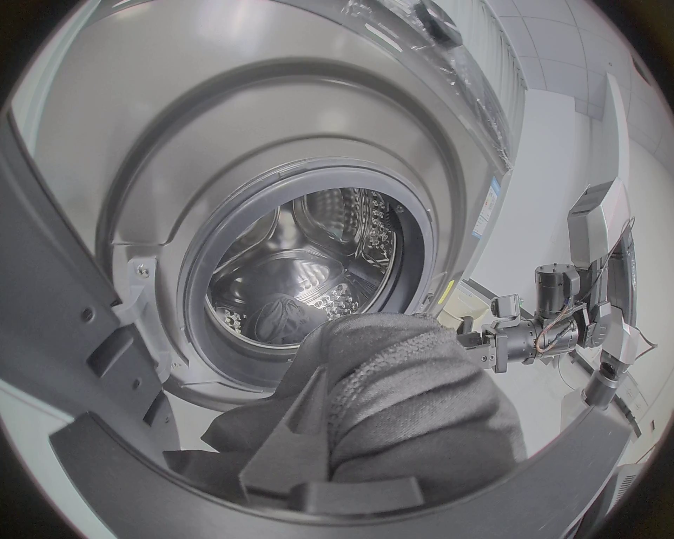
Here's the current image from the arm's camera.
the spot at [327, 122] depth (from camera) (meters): 0.11
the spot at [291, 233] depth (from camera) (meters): 0.43
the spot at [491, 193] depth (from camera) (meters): 0.25
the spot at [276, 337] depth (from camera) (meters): 0.37
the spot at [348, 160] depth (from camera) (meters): 0.12
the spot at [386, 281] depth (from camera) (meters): 0.34
